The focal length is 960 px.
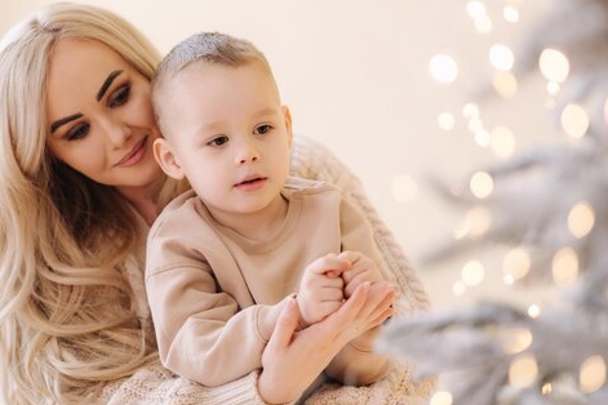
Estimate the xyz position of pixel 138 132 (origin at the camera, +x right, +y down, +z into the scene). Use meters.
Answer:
(-0.25, -0.11, 1.46)

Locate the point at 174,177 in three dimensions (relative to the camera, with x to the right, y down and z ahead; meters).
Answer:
(-0.18, -0.03, 1.32)

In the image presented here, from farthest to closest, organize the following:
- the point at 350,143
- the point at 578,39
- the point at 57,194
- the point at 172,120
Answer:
the point at 350,143
the point at 57,194
the point at 172,120
the point at 578,39

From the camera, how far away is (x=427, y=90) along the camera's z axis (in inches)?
87.0

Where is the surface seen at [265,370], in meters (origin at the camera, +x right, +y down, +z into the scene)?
(-0.05, 0.21, 1.19)

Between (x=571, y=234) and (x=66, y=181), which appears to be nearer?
(x=571, y=234)

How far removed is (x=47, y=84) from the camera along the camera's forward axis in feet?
4.63

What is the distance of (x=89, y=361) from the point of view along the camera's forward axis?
145 centimetres

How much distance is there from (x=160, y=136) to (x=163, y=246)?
0.22 metres

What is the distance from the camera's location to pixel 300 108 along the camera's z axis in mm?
2454

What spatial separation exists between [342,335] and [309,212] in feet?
0.76

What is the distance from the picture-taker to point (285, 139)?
4.16 ft

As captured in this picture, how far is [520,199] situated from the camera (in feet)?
2.38

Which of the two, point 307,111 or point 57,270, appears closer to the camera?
point 57,270

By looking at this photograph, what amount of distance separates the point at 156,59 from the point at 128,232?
0.29 m

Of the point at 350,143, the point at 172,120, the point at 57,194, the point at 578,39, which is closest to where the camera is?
the point at 578,39

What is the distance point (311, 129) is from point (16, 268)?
111 cm

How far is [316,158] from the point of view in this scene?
156 centimetres

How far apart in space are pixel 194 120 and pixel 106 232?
418 millimetres

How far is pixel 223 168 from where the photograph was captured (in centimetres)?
123

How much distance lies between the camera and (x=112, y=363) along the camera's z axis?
144cm

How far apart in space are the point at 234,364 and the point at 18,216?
48 centimetres

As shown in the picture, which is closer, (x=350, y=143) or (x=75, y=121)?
(x=75, y=121)
